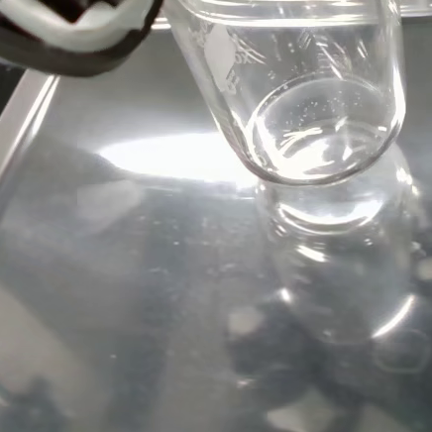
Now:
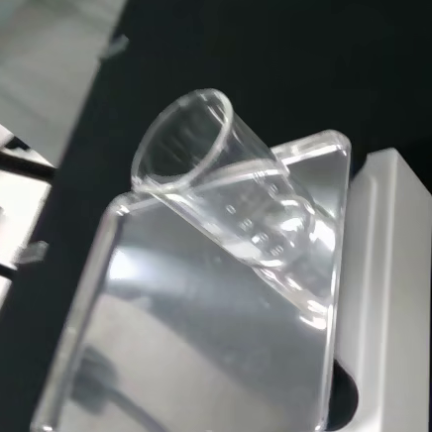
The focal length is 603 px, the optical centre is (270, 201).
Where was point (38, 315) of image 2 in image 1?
out of view
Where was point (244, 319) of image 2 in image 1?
[360, 260]
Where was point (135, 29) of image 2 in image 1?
out of view
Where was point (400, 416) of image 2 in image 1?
out of view
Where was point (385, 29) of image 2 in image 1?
out of view
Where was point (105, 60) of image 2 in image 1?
out of view
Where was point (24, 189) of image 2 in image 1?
out of view
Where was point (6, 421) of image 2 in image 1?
out of view
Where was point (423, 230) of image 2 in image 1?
out of view
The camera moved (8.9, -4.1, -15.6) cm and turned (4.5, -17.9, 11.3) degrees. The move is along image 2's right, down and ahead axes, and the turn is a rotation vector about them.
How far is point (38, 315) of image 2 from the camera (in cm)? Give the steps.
Match in image 1: out of view, so can't triangulate
Estimated depth ~ 55.4 cm
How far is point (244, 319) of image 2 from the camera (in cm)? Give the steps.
Match in image 1: (360, 260)
Lens distortion: small
With the camera's turn undone = (360, 260) rotated by (-4.5, 17.9, -11.3) degrees = (587, 276)
Parallax in x = 587 - 244 = 343 px
Pixels from centre = 587 - 270 = 317 px
Depth = (focal length * move right - pixels from centre * move ahead) / parallax = (603 * 8.9 - 317 * (-15.6)) / 343 = (5366.7 - (-4945.2)) / 343 = 10311.9 / 343 = 30.1 cm
